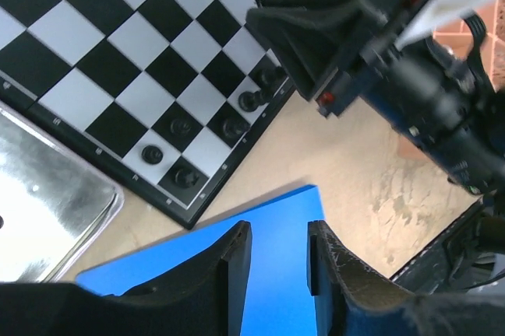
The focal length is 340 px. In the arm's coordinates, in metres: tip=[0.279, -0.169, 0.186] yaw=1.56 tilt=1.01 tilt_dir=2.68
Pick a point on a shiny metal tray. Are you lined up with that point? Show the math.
Shiny metal tray: pixel (42, 201)
Going straight down, the gripper lands at: (182, 206)
Offset right in the image ≈ -0.094 m
Offset up in the image ≈ 0.006 m
Image right, in the arm's axes = (cos(yaw), sin(yaw)) = (cos(1.56), sin(1.56)) = (0.011, 1.000)
Image up, in the arm's axes = (-sin(yaw), cos(yaw)) = (-1.000, 0.011)
Move = offset right · image right + offset up · image up = -0.094 · (0.011, 1.000) + 0.006 · (-1.000, 0.011) = (-0.007, -0.094) m
New position = tip + move = (0.279, -0.169) + (-0.007, -0.094) = (0.272, -0.263) m
Distance to move = √((-0.007)² + (-0.094)²) = 0.094 m
Lined up (within 0.02 m)? 0.094 ≥ 0.02, so no
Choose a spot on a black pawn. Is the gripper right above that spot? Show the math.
Black pawn: pixel (234, 127)
Going straight down, the gripper lands at: (182, 206)
Offset right in the image ≈ 0.043 m
Offset up in the image ≈ 0.069 m
Image right, in the arm's axes = (cos(yaw), sin(yaw)) = (cos(1.56), sin(1.56)) = (0.011, 1.000)
Image up, in the arm's axes = (-sin(yaw), cos(yaw)) = (-1.000, 0.011)
Move = offset right · image right + offset up · image up = 0.043 · (0.011, 1.000) + 0.069 · (-1.000, 0.011) = (-0.069, 0.044) m
New position = tip + move = (0.279, -0.169) + (-0.069, 0.044) = (0.210, -0.125) m
Distance to move = √((-0.069)² + 0.044²) = 0.082 m
Lined up (within 0.02 m)? 0.082 ≥ 0.02, so no
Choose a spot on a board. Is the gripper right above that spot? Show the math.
Board: pixel (115, 58)
Going straight down, the gripper lands at: (182, 206)
Offset right in the image ≈ -0.052 m
Offset up in the image ≈ 0.111 m
Image right, in the arm's axes = (cos(yaw), sin(yaw)) = (cos(1.56), sin(1.56)) = (0.011, 1.000)
Image up, in the arm's axes = (-sin(yaw), cos(yaw)) = (-1.000, 0.011)
Move = offset right · image right + offset up · image up = -0.052 · (0.011, 1.000) + 0.111 · (-1.000, 0.011) = (-0.112, -0.051) m
New position = tip + move = (0.279, -0.169) + (-0.112, -0.051) = (0.167, -0.220) m
Distance to move = √((-0.112)² + (-0.051)²) = 0.123 m
Lined up (within 0.02 m)? 0.123 ≥ 0.02, so no
